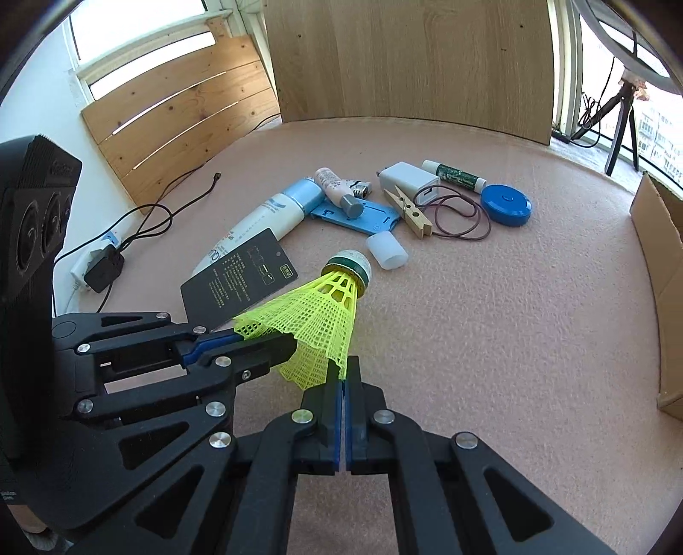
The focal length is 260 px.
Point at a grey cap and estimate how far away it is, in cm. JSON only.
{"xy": [352, 207], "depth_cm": 20.7}
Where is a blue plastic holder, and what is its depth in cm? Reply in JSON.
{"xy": [378, 218], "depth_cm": 21.5}
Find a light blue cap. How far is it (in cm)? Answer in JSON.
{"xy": [304, 191], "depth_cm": 22.6}
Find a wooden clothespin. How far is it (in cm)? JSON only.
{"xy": [418, 222], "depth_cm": 19.2}
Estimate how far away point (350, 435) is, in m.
0.07
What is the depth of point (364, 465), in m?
0.06
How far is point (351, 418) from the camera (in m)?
0.08
